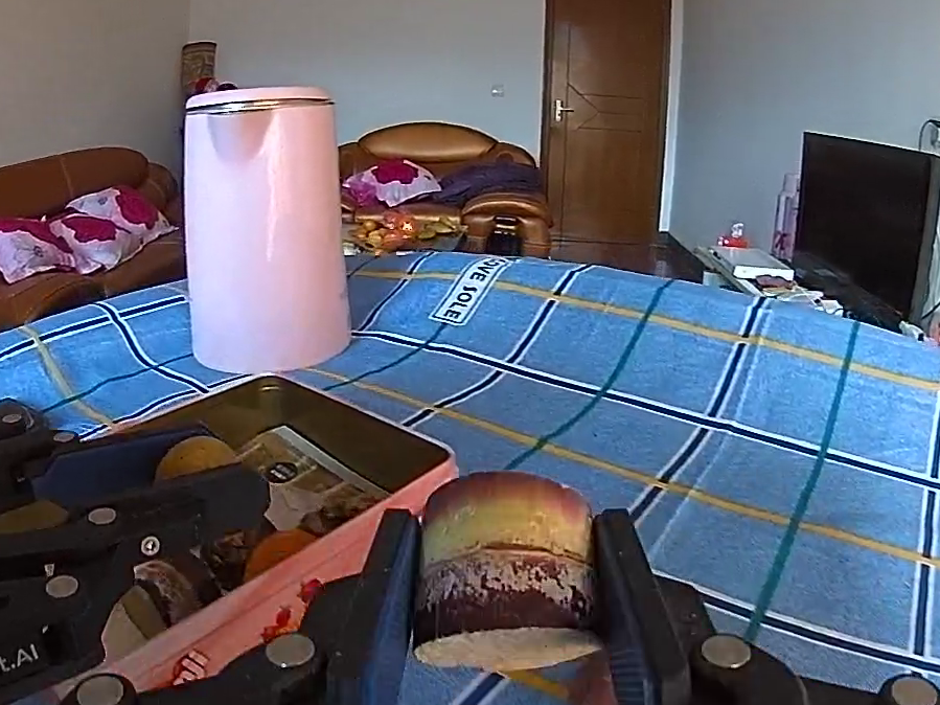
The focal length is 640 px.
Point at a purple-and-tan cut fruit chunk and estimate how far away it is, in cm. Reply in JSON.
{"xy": [506, 588], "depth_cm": 9.6}
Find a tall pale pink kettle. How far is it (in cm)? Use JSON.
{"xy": [262, 186], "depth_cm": 43.1}
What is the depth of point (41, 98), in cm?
254.4
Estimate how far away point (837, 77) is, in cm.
198.5
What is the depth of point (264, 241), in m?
0.446
